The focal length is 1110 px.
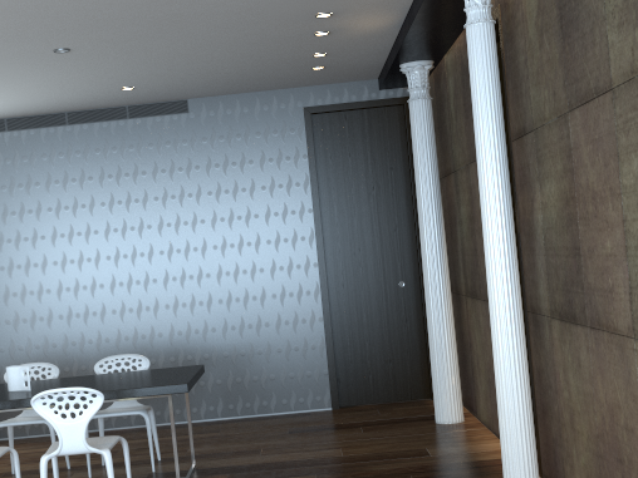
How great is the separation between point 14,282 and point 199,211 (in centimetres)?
186

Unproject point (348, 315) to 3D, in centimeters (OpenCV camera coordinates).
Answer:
(27, 72, 1040)

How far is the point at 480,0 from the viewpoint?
19.8ft

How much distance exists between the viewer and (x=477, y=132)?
6.06 m

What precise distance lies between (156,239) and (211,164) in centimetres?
86

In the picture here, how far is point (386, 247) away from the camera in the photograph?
10419 millimetres

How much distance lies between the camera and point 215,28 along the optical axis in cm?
734

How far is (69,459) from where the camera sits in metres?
8.80

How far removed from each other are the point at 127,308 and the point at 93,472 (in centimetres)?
240

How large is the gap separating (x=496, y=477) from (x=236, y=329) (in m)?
4.01

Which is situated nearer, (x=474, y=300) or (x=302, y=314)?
(x=474, y=300)

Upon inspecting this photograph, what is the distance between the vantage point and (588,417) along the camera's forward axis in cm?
540

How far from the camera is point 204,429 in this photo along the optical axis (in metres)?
9.77

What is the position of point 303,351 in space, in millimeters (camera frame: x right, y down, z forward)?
(-147, 1050, 10305)

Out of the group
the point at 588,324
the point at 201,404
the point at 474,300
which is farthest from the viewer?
the point at 201,404

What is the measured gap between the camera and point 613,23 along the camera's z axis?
4.47 m

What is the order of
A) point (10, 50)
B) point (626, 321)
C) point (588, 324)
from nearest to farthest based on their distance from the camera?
point (626, 321), point (588, 324), point (10, 50)

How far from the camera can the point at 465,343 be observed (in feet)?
30.6

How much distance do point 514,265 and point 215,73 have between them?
12.7ft

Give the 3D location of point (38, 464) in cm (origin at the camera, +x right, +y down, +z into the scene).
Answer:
(-224, 180, 869)

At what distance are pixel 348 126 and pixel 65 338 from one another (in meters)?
3.29

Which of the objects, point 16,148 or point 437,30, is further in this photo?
point 16,148
